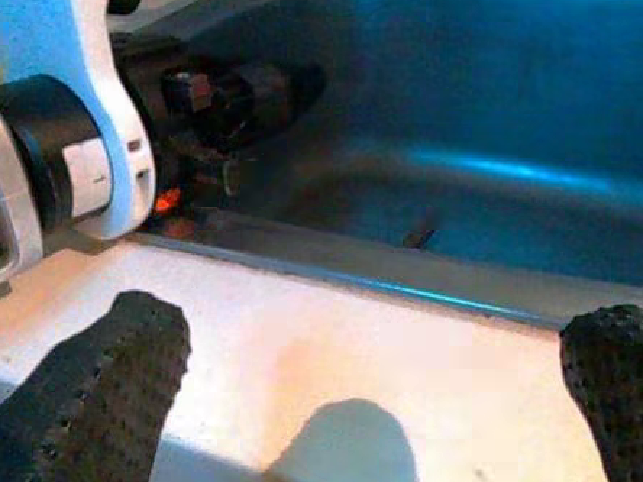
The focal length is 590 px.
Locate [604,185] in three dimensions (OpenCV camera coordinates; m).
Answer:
(0.241, -0.047, 0.489)

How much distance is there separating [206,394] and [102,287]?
0.217 ft

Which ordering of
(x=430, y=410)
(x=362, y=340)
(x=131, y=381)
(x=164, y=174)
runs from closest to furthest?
(x=131, y=381) → (x=430, y=410) → (x=362, y=340) → (x=164, y=174)

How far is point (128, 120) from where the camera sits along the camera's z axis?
0.186 metres

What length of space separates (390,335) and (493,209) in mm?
361

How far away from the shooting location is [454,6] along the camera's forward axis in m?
0.480

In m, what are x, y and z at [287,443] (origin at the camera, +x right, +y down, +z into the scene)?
(-0.009, 0.052, 0.147)

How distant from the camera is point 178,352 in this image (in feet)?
0.322

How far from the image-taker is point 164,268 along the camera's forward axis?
20.9 centimetres

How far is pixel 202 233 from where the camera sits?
0.216 meters

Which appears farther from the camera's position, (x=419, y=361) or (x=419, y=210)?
(x=419, y=210)

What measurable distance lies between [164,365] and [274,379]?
7.6 cm

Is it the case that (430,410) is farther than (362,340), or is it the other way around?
(362,340)

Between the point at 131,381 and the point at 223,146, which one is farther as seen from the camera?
the point at 223,146

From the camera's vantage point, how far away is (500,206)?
1.664 feet

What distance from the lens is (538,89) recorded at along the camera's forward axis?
48.2 cm

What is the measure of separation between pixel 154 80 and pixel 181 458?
124 mm

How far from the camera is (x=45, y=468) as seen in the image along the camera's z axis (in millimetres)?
60

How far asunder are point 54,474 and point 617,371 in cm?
7.6

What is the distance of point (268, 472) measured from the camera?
5.58 inches

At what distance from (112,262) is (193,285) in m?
0.036

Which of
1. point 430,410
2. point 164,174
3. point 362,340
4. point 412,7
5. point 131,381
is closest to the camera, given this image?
point 131,381

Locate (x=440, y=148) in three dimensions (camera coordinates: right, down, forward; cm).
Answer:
(11.1, -8.6, 54.2)
